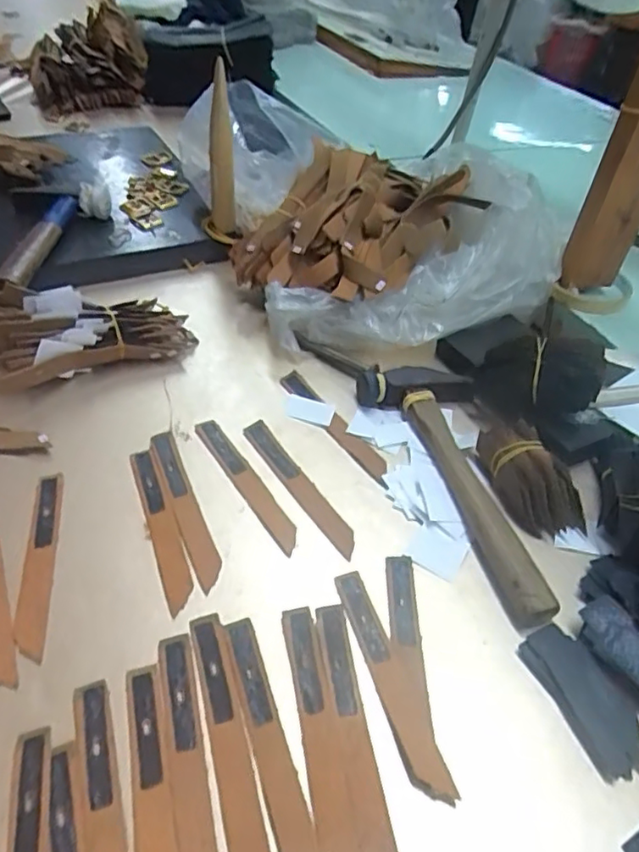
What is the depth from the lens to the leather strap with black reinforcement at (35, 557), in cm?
36.1
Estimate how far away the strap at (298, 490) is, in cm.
41.4
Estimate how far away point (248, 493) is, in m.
0.41
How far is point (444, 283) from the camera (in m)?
0.51
